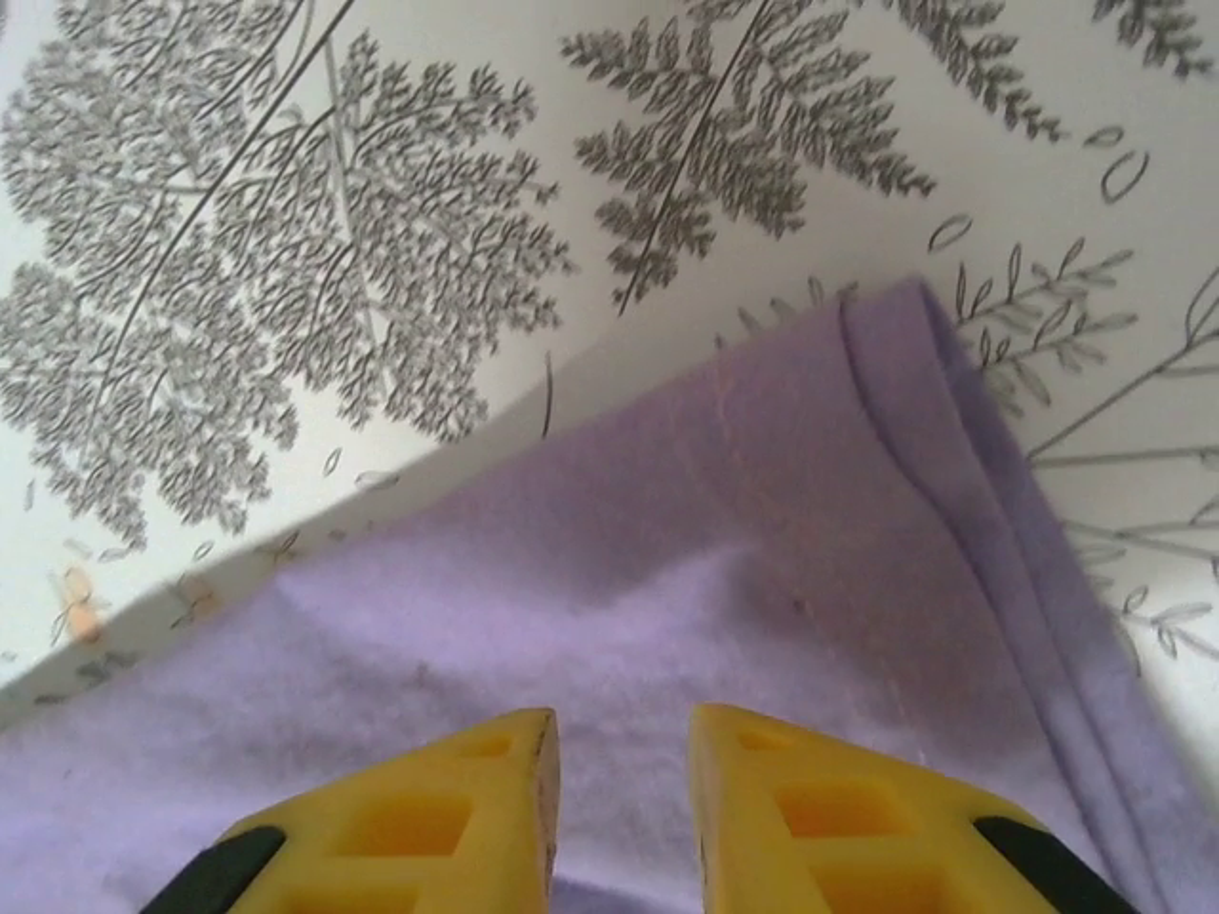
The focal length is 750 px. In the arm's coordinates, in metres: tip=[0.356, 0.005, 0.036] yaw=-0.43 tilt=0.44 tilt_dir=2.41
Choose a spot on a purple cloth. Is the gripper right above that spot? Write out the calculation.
Purple cloth: pixel (810, 537)
Going straight down, the gripper lands at: (678, 654)
Error right in the image ≈ 0.017 m
Error up in the image ≈ 0.022 m
Image right, in the arm's axes = (cos(yaw), sin(yaw)) = (cos(-0.43), sin(-0.43)) = (0.909, -0.417)
Image up, in the arm's axes = (-sin(yaw), cos(yaw)) = (0.417, 0.909)
Move = error right · image right + error up · image up = 0.017 · (0.909, -0.417) + 0.022 · (0.417, 0.909) = (0.025, 0.013) m
New position = tip + move = (0.356, 0.005) + (0.025, 0.013) = (0.381, 0.018) m
Length of the move = √(0.025² + 0.013²) = 0.028 m
Lined up (within 0.02 m)? 0.028 ≥ 0.02, so no
